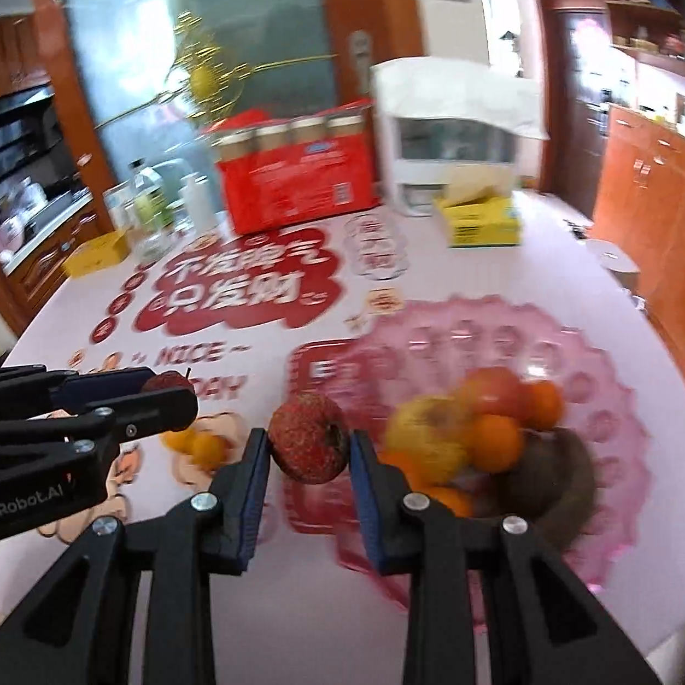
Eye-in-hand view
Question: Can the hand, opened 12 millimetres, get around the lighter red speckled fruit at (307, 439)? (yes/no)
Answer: no

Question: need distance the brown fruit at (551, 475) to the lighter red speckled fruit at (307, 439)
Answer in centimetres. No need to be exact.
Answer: about 19 centimetres

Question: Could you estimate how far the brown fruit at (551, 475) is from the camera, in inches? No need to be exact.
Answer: about 7 inches

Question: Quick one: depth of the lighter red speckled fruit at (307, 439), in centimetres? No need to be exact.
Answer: about 11 centimetres

